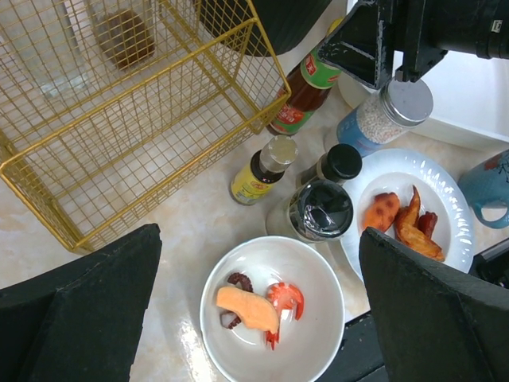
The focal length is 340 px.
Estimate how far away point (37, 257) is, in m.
0.369
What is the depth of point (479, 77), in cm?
60.3
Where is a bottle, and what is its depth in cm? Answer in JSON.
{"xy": [263, 171], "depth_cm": 33.2}
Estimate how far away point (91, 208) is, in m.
0.393
